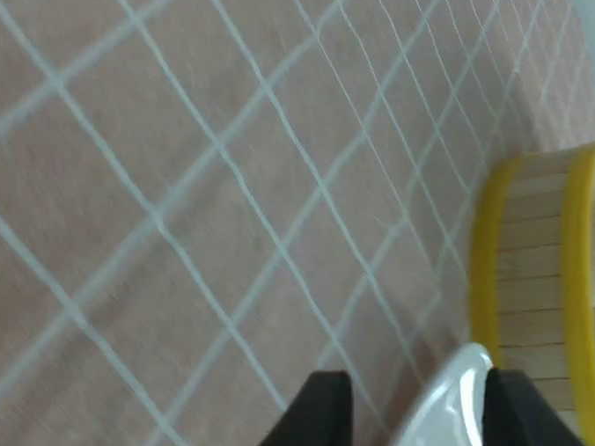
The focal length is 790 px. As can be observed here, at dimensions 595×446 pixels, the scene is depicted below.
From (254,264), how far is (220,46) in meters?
0.075

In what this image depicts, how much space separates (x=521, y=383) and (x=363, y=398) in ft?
0.732

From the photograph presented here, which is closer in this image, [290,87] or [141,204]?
[141,204]

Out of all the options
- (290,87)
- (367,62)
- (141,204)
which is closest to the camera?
(141,204)

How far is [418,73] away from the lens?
40.9 centimetres

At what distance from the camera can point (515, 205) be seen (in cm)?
44.1

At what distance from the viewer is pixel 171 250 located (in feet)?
0.799

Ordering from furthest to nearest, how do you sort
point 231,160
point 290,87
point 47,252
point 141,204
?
point 290,87, point 231,160, point 141,204, point 47,252

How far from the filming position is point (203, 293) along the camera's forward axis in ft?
0.830

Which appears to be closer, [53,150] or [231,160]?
[53,150]

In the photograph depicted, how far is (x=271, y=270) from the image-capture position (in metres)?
0.283

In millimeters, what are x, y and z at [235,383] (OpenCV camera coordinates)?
(-20, 52, 261)

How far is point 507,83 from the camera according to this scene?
53.0 centimetres

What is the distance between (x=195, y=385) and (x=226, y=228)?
5.2cm

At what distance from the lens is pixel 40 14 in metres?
0.217

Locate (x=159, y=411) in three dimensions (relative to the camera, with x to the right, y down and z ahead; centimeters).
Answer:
(-3.9, 5.3, 23.2)

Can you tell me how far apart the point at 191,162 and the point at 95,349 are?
0.068m

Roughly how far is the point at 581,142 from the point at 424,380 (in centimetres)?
39.7

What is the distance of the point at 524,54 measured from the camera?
57.0 cm

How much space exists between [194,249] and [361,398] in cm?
11.3

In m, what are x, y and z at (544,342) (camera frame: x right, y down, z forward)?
(0.128, 0.063, 0.404)

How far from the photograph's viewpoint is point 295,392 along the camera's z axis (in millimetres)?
287
